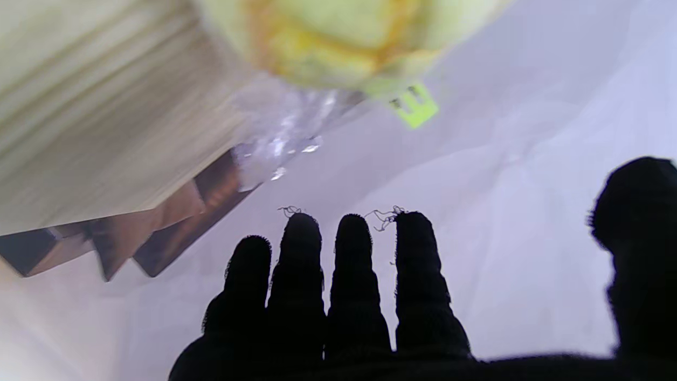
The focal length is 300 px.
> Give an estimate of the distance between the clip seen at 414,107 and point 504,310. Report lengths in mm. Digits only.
283
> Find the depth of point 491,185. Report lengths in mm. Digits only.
361
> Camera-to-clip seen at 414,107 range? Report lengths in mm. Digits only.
365
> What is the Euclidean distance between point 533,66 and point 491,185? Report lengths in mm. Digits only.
152
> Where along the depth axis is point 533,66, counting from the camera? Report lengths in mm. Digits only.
355
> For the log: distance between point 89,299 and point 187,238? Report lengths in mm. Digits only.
172
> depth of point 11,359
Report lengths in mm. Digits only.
410
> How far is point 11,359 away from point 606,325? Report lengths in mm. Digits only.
822
